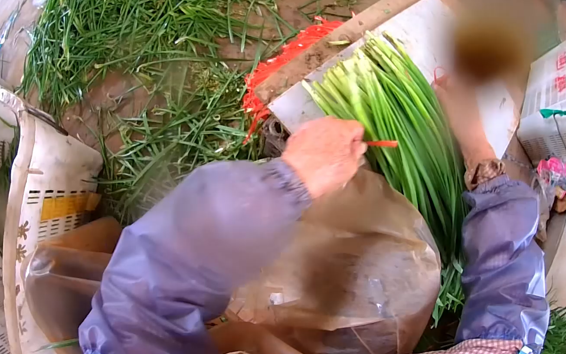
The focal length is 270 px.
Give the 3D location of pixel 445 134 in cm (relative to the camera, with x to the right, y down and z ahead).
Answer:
(21.3, -5.4, 29.9)

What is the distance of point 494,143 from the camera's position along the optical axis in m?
0.407

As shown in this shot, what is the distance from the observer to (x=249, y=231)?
8.37 inches

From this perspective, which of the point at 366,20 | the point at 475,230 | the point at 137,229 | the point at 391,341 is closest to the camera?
the point at 137,229

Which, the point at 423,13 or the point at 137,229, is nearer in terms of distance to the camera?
the point at 137,229

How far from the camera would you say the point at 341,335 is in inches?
10.97

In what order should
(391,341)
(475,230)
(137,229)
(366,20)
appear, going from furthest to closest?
(366,20) > (475,230) > (391,341) > (137,229)

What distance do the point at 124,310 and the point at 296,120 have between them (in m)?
0.305

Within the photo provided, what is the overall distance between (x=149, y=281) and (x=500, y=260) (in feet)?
1.271

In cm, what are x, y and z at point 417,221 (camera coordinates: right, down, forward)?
(16.7, 5.6, 29.6)

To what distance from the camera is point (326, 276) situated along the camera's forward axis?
31.2cm

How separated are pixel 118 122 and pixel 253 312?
1.938ft

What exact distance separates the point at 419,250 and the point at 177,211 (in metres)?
0.245

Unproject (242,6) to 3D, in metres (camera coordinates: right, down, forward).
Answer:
(-0.123, -0.515, 0.680)

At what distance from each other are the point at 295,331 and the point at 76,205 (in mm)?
573

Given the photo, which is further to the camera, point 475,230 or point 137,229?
point 475,230

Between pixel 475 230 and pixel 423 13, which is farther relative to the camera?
pixel 423 13

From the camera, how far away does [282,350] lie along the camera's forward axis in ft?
0.744

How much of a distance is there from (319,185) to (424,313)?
0.195 metres

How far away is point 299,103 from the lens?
0.358 m

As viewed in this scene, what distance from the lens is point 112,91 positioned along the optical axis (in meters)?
0.632

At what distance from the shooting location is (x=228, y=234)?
8.37 inches

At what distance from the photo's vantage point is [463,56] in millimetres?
414
